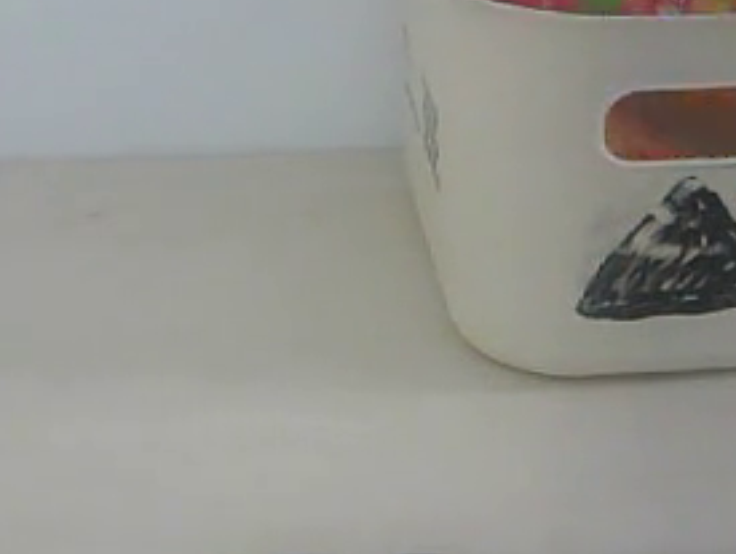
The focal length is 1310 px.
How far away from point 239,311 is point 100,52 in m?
0.190

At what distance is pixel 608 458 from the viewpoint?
0.458 m

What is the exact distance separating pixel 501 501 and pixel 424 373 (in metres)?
0.083

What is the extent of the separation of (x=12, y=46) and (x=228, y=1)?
4.32 inches

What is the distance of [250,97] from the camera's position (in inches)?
27.02

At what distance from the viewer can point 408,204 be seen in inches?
25.32

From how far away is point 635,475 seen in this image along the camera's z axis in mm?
450

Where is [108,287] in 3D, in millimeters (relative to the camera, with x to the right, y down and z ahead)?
(-112, 5, 571)

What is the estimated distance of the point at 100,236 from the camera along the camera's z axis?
24.21 inches

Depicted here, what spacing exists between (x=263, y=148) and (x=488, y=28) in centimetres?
28.6

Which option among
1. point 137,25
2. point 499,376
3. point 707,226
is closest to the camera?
point 707,226

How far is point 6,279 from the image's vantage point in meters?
0.579

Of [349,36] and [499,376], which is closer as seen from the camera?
[499,376]

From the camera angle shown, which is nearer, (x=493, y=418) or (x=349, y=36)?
(x=493, y=418)

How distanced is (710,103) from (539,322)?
9.7cm

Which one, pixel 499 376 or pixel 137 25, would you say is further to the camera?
pixel 137 25

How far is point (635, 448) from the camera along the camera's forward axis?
46.3 centimetres

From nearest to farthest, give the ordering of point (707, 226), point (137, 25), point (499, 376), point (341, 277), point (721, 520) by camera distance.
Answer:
1. point (721, 520)
2. point (707, 226)
3. point (499, 376)
4. point (341, 277)
5. point (137, 25)

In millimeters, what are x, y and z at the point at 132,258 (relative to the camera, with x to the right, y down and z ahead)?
(-106, -8, 596)

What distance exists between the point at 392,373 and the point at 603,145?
5.01 inches

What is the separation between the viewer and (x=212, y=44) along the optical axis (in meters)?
0.671

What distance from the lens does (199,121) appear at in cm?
69.0

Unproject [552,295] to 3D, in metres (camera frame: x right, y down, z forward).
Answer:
(0.067, 0.007, 0.475)
